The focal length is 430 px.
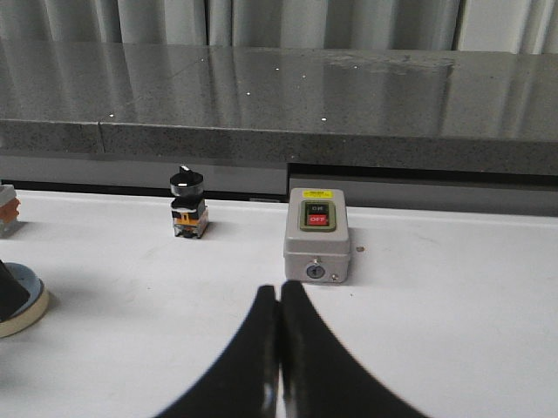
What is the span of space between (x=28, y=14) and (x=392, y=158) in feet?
3.601

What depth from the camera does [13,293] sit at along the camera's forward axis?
0.332 m

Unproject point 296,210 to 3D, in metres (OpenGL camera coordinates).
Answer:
(0.019, -0.011, -0.423)

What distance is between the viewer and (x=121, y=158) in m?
0.535

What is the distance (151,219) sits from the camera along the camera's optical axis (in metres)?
0.503

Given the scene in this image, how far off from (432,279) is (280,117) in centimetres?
26.1

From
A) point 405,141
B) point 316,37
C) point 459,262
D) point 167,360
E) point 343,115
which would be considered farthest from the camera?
point 316,37

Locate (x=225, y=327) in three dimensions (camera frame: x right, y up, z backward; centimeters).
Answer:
(-4.2, -10.6, -35.3)

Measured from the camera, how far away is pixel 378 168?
20.27 inches

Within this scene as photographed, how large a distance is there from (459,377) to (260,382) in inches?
11.50

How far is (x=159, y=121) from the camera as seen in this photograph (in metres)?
0.514

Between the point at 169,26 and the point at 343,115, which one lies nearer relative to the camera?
the point at 343,115

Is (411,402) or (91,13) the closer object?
(411,402)

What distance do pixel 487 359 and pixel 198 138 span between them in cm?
36.0

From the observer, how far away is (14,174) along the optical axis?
567 mm

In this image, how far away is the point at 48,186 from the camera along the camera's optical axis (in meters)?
0.569

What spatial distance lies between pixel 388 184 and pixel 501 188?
0.423 feet

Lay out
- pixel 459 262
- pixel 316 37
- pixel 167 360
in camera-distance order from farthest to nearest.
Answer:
pixel 316 37 → pixel 459 262 → pixel 167 360

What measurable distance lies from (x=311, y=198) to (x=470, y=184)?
0.671 feet

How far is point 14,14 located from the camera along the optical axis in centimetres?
111.4

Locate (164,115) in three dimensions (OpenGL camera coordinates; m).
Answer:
(-0.139, 0.104, -0.536)

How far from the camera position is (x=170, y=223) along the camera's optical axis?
1.625 feet

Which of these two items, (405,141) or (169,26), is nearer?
(405,141)
